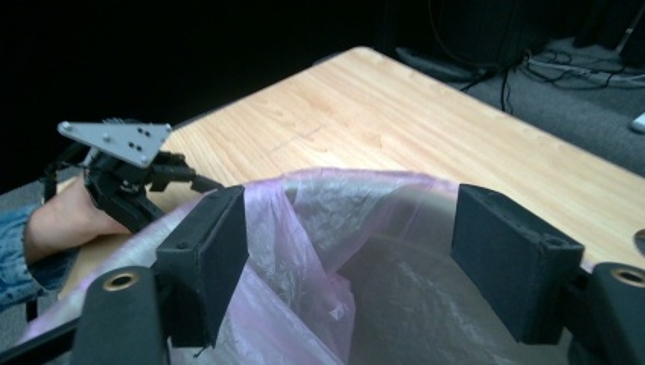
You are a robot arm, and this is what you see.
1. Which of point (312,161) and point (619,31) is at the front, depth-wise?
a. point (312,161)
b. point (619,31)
a
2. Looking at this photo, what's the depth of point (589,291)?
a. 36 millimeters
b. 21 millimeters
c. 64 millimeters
c
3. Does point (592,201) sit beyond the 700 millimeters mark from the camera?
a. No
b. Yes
a
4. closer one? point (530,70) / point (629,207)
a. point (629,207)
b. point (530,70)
a
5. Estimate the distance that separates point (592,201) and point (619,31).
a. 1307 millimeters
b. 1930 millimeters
b
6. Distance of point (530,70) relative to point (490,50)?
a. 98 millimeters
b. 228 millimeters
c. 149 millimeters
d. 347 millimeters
d
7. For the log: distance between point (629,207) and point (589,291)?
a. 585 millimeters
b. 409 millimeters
b
